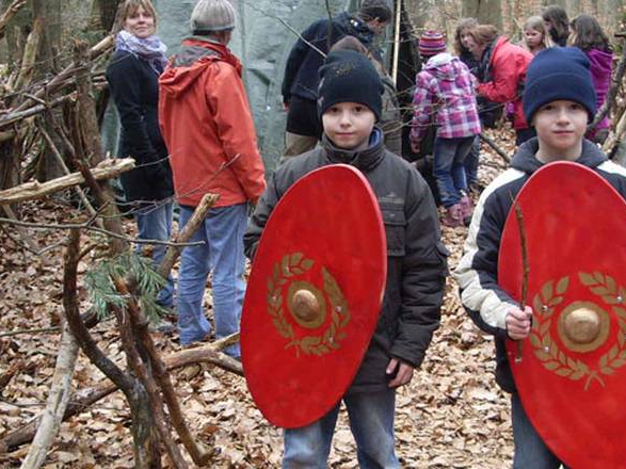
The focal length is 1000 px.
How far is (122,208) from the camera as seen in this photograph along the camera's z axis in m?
7.76

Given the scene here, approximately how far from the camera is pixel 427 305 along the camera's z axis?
3.08 meters

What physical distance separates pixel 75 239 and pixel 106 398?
77.2 inches

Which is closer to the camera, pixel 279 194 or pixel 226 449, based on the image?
pixel 279 194

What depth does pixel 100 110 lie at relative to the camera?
8271 millimetres

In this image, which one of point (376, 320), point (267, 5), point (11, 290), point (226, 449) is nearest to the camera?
point (376, 320)

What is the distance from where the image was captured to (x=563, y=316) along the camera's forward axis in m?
2.91

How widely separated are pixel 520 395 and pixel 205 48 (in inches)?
109

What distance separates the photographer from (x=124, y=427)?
4503 mm

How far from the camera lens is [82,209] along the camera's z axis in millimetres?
8020

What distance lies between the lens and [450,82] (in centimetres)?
800

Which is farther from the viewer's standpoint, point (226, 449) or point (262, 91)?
point (262, 91)

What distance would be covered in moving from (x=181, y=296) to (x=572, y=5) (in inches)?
863

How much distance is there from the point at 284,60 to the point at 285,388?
17.4 feet

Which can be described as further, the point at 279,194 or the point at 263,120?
the point at 263,120

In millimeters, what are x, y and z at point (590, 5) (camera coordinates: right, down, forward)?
(7304, -6026, 26465)

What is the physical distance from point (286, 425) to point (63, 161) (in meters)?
4.42

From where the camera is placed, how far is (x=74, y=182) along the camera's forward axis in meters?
3.38

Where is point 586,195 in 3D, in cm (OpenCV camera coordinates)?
(78, -11, 287)

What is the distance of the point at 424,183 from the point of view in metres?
3.17

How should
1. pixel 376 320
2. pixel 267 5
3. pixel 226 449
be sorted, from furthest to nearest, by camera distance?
pixel 267 5
pixel 226 449
pixel 376 320

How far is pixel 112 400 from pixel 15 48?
17.9 ft

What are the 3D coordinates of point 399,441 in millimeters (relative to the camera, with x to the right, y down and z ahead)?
(399, 958, 4637)
